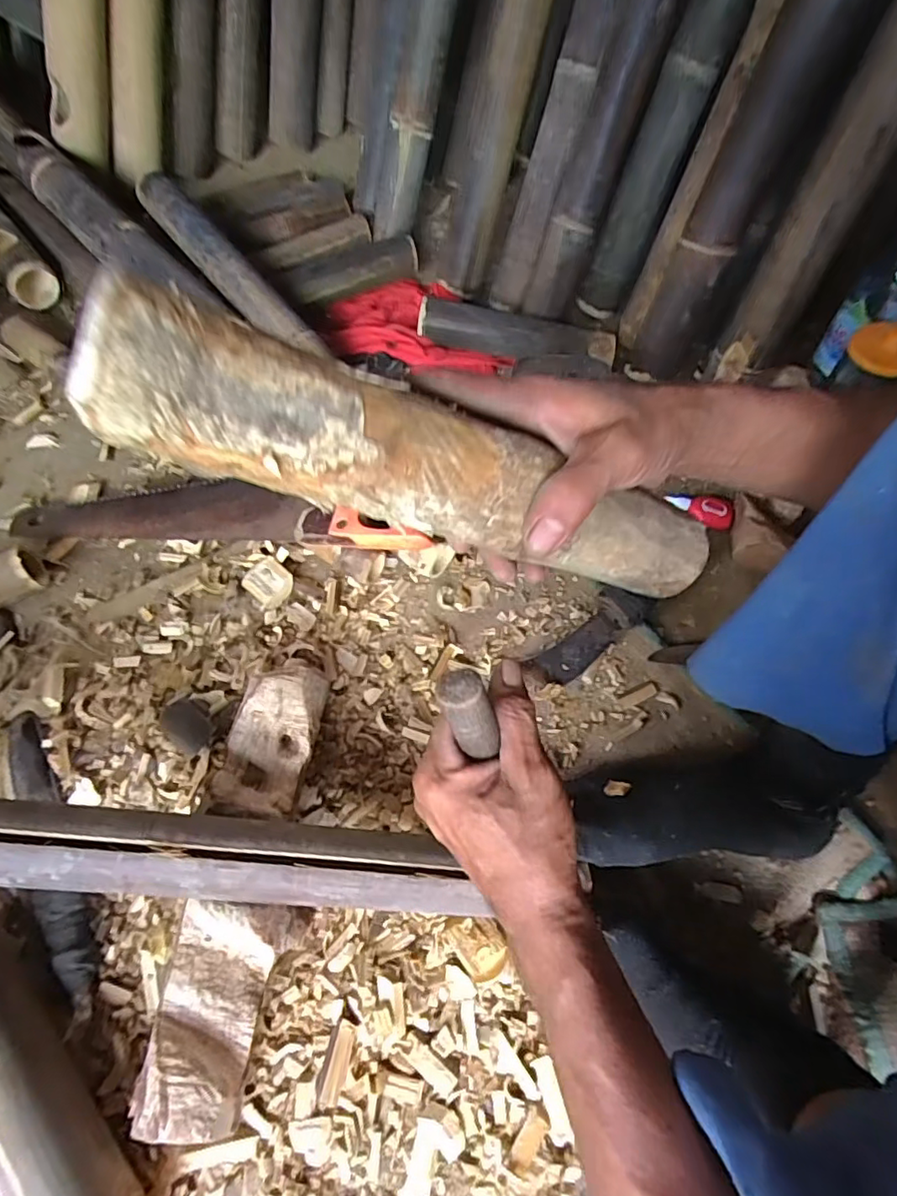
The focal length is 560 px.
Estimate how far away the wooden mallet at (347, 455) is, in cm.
27.2
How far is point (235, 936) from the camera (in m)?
0.434
